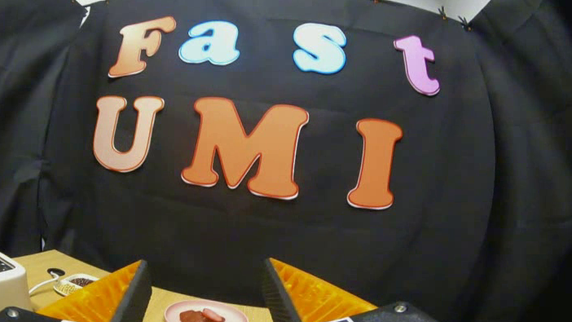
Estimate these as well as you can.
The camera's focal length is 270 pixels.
**At what distance from the camera does the spot at (x=324, y=124) appear? (in millimetres) Answer in a sentence.**
The camera is 834 millimetres from the spot at (x=324, y=124).

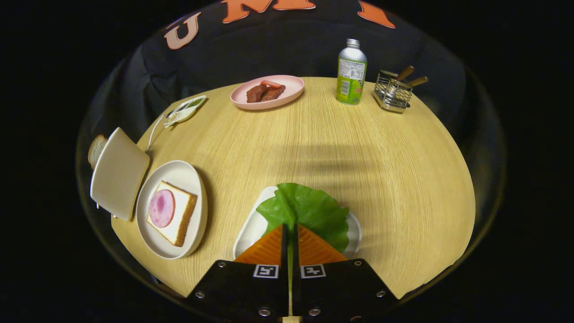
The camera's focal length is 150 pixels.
**At what distance from the camera does the spot at (x=331, y=118) appear? (in millimetres) Answer in a sentence.**
The camera is 268 millimetres from the spot at (x=331, y=118).

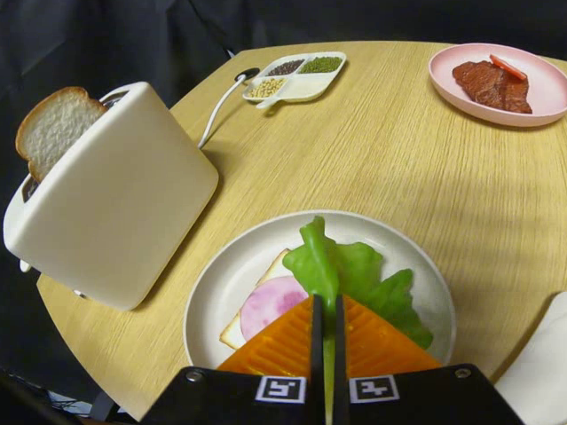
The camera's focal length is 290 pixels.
**At what distance from the camera does the spot at (x=143, y=287) appear? (in millimetres) Answer in a sentence.**
The camera is 267 millimetres from the spot at (x=143, y=287).

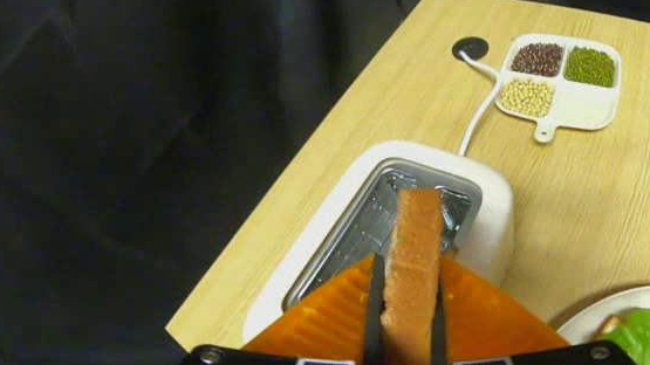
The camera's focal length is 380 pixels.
**At what distance from the camera does the toaster seen at (x=358, y=227) appear? (in millimetres) Answer in a sentence.**
The camera is 251 millimetres from the toaster seen at (x=358, y=227).

